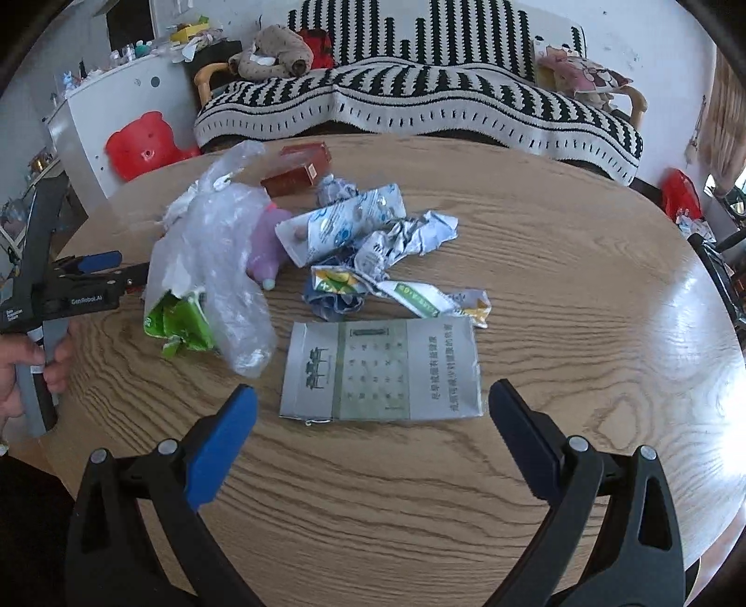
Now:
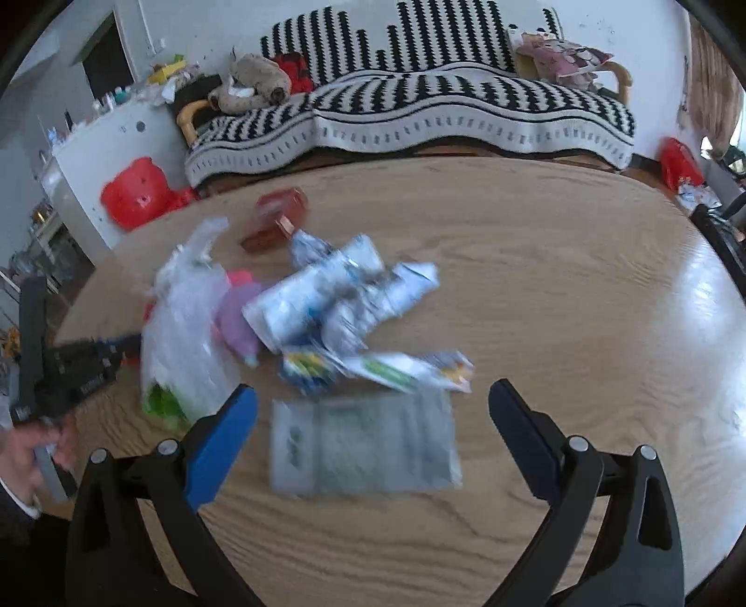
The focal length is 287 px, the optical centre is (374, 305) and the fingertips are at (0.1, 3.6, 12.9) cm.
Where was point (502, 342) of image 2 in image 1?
[516, 294]
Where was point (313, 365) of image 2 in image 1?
[342, 283]
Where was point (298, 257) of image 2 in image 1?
[328, 193]
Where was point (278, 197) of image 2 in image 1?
[302, 148]
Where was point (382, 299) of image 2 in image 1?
[414, 234]
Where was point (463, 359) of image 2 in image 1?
[485, 299]
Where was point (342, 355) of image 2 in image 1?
[373, 278]
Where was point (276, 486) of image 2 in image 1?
[288, 413]
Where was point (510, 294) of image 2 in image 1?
[522, 257]
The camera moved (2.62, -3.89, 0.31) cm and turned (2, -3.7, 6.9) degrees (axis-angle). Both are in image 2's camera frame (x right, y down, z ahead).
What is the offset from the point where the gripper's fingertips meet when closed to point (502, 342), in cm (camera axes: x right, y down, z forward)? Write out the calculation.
Same point in image 1: (516, 294)
Lens distortion: too large to triangulate
Depth by eye ≈ 17.4 cm
Right of the camera ≈ 8.4 cm
Down from the camera ≈ 2.4 cm
From the fingertips = (right, down, depth) − fingertips = (8.4, 2.4, 17.4) − (0.1, 3.6, 12.9) = (8.3, -1.2, 4.5) cm
Between the fingers? no
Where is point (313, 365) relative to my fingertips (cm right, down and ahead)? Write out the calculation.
Same point in image 1: (342, 283)
Lens distortion: small
Without the rotation = (342, 283) rotated by (-2, 3.7, -6.9) degrees = (359, 296)
Parallax in y = 296 − 365 = -69 px
Pixels from centre = 296 − 305 = -9 px
Depth = (focal length × move down − pixels from centre × move ahead) ÷ parallax = (287 × (-3.89) − (-9) × 0.31) ÷ (-69) = (-1116.43 − (-2.79)) ÷ (-69) = -1113.64 ÷ (-69) = 16.1 cm
Right of the camera ≈ -3.6 cm
Down from the camera ≈ 3.5 cm
From the fingertips = (right, down, depth) − fingertips = (-3.6, 3.5, 16.1) − (0.1, 3.6, 12.9) = (-3.7, -0.1, 3.2) cm
Between the fingers? no
